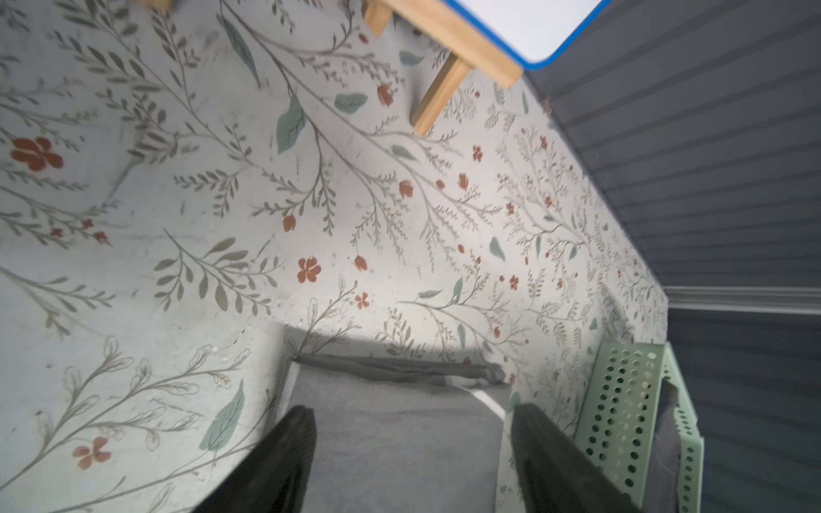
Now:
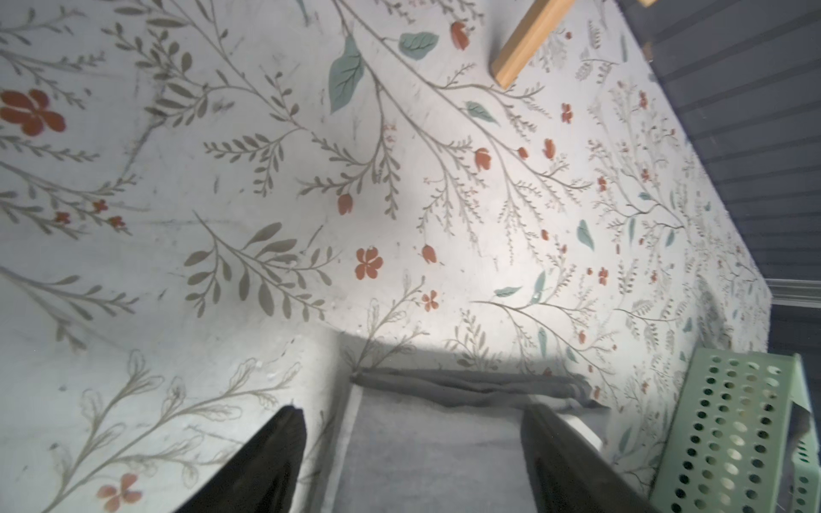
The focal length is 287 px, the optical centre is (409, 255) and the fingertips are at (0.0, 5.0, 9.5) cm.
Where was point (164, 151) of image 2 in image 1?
[141, 182]
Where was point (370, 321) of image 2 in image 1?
[310, 316]
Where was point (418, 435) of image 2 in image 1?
[347, 404]
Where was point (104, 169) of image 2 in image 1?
[92, 196]
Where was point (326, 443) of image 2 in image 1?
[270, 415]
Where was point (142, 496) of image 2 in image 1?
[111, 456]
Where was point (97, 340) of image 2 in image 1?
[79, 328]
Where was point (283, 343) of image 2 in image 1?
[235, 333]
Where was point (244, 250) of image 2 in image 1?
[204, 259]
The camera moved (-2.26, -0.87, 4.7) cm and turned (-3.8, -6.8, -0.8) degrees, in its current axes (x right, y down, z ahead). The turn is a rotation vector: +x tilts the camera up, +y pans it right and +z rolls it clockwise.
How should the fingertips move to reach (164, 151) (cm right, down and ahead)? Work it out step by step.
Match in image 1: (141, 182)
Lens distortion: small
With the camera's turn undone = (141, 182) rotated by (3.8, 6.8, 0.8) degrees = (196, 166)
Shift in x = 196 - 164 = 32 px
Pixels from centre = 196 - 409 = -213 px
Depth = (focal length × move right - pixels from centre × move ahead) / shift = (287 × (-2.26) - (-213) × 4.7) / 32 = (-648.62 - (-1001.1)) / 32 = 352.48 / 32 = 11.0 cm
Right of the camera ≈ -9.4 cm
Down from the camera ≈ -3.7 cm
From the fingertips = (right, down, depth) - fingertips = (-9.4, -3.7, 11.0) - (0.0, 5.0, 9.5) = (-9.4, -8.7, 1.5) cm
Is that point where the fingertips would close? no
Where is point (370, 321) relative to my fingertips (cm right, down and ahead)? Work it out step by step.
Match in image 1: (310, 316)
Lens distortion: small
With the camera's turn undone = (310, 316) rotated by (3.8, 6.8, 0.8) degrees = (347, 294)
Shift in y = 294 - 321 = -27 px
Pixels from centre = 294 - 255 = 39 px
Depth = (focal length × move down - pixels from centre × move ahead) / shift = (287 × (-0.87) - 39 × 4.7) / (-27) = (-249.69 - 183.3) / (-27) = -432.99 / (-27) = 16.0 cm
Right of the camera ≈ -2.1 cm
Down from the camera ≈ 3.4 cm
From the fingertips = (right, down, depth) - fingertips = (-2.1, 3.4, 16.0) - (0.0, 5.0, 9.5) = (-2.1, -1.6, 6.5) cm
Is that point where the fingertips would close? no
